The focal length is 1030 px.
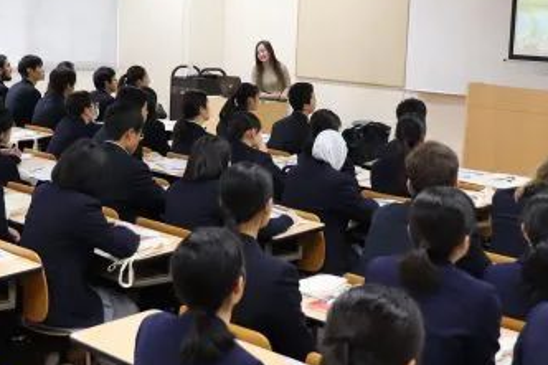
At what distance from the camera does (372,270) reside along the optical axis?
324cm

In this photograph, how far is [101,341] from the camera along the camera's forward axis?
10.0 ft

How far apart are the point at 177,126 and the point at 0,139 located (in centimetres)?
161

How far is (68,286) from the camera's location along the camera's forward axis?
4114 mm

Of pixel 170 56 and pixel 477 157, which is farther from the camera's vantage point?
pixel 170 56

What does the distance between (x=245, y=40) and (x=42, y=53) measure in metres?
2.45

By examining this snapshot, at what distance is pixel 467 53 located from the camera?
10373 mm

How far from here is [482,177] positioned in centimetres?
682

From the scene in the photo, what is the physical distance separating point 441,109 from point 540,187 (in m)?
6.53

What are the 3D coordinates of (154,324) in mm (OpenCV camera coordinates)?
(-281, 334, 2398)

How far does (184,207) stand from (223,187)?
1.64m

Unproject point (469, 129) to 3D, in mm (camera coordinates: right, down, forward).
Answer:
(1826, -491, 9731)

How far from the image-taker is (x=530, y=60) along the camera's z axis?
975cm

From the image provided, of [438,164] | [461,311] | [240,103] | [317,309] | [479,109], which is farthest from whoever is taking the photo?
[479,109]

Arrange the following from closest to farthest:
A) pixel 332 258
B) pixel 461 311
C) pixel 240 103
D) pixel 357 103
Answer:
pixel 461 311 < pixel 332 258 < pixel 240 103 < pixel 357 103

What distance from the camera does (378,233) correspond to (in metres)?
4.33

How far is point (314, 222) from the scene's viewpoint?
5.06 meters

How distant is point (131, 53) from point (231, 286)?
1082 centimetres

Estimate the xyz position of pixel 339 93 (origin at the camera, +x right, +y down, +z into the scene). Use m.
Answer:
(0.73, -1.00, 11.64)

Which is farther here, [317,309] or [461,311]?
[317,309]

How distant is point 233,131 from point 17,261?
2.21 m

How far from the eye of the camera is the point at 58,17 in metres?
12.4

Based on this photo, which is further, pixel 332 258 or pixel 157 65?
pixel 157 65
